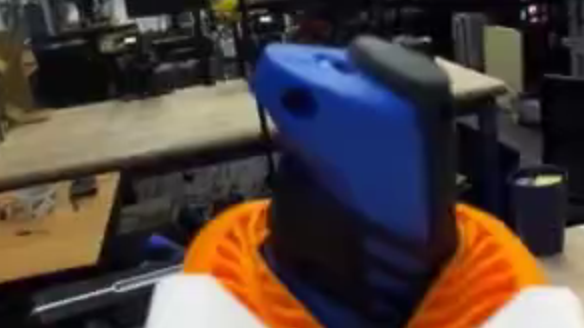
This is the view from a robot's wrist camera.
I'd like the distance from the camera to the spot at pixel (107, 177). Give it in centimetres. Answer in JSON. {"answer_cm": 206.0}
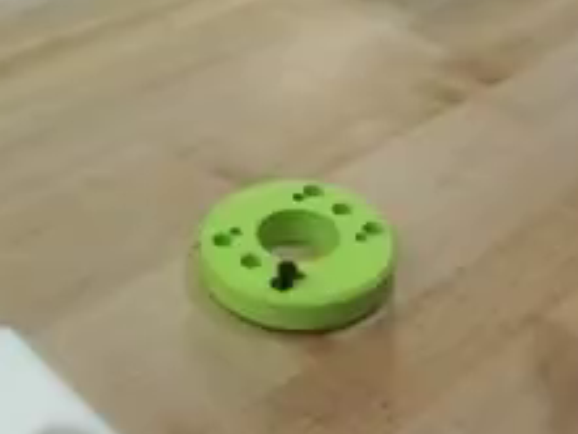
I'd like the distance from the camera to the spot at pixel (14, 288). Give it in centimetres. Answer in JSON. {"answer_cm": 42.4}
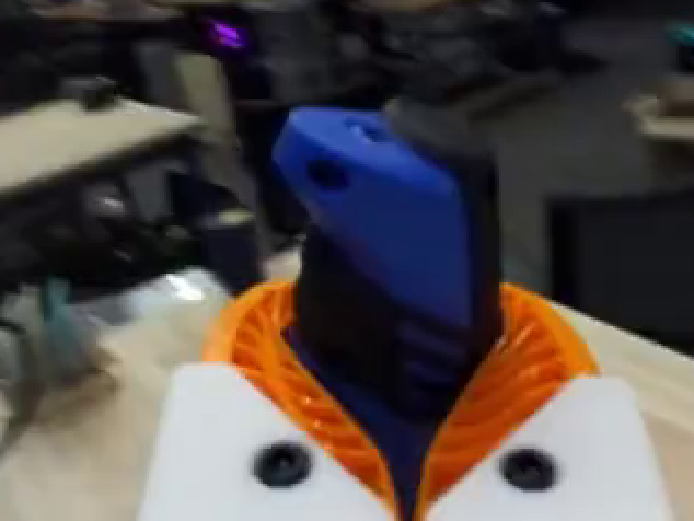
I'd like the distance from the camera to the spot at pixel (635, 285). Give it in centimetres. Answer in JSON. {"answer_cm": 118.9}
